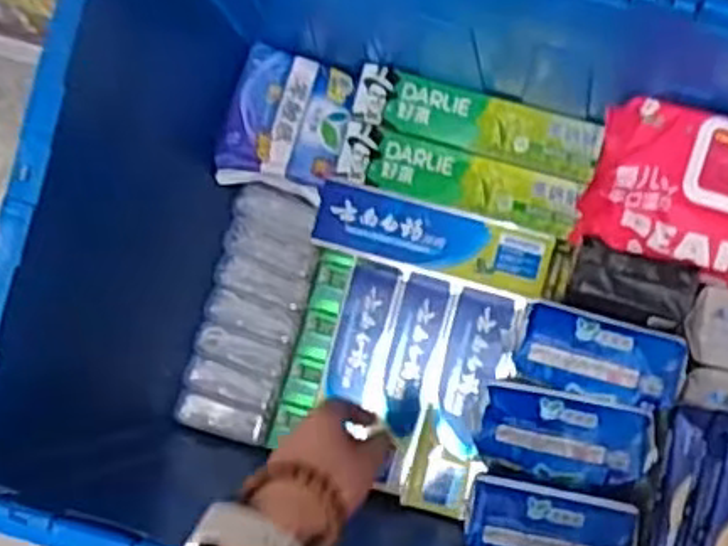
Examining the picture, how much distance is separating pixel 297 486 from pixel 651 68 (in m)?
0.387

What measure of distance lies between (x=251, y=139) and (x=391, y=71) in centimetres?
12.5

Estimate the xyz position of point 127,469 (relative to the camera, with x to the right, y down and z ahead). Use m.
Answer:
(-0.201, 0.172, 0.847)

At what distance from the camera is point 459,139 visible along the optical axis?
0.776m

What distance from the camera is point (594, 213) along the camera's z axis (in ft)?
2.171

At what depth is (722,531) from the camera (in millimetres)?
572

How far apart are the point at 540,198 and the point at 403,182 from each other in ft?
0.359

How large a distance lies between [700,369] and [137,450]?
48.5cm

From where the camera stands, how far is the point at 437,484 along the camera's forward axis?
794 millimetres

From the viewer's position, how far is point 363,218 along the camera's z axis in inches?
30.76

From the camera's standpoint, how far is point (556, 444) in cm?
68.7

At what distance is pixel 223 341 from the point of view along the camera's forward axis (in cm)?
88.7

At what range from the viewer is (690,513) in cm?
62.4

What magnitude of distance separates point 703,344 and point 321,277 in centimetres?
34.1

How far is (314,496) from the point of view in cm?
49.7

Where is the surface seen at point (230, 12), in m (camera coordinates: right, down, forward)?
(-0.096, -0.192, 0.776)

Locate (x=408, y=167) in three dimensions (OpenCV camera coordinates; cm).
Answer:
(3.8, -8.2, 77.9)
